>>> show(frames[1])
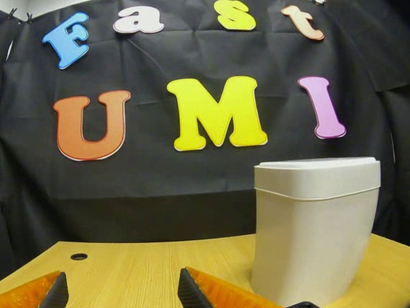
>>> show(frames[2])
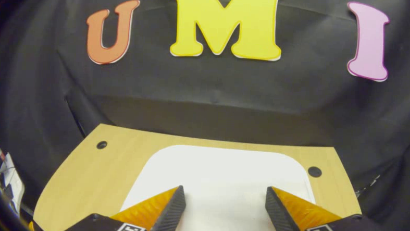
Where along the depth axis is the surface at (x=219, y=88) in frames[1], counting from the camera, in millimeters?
The estimated depth of the surface at (x=219, y=88) in frames[1] from the camera is 805 millimetres.
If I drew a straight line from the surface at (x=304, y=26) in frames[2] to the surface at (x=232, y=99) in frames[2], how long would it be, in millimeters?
In the real scene, the surface at (x=304, y=26) in frames[2] and the surface at (x=232, y=99) in frames[2] are separated by 341 millimetres, point to point.
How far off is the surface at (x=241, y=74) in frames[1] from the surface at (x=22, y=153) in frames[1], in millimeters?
Taking depth into account, the surface at (x=22, y=153) in frames[1] and the surface at (x=241, y=74) in frames[1] are 879 millimetres apart.
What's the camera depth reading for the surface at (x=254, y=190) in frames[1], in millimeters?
The distance from the camera to the surface at (x=254, y=190) in frames[1] is 735 millimetres.
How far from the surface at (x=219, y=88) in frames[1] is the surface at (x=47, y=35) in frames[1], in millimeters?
As the crow flies, the surface at (x=47, y=35) in frames[1] to the surface at (x=219, y=88) in frames[1] is 810 millimetres.
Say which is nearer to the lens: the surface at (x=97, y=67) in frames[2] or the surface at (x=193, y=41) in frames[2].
Between the surface at (x=97, y=67) in frames[2] and the surface at (x=193, y=41) in frames[2], the one more in the foreground is the surface at (x=193, y=41) in frames[2].
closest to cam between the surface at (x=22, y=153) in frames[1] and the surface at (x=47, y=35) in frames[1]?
Weighing the surface at (x=22, y=153) in frames[1] against the surface at (x=47, y=35) in frames[1] for camera distance, the nearer is the surface at (x=22, y=153) in frames[1].
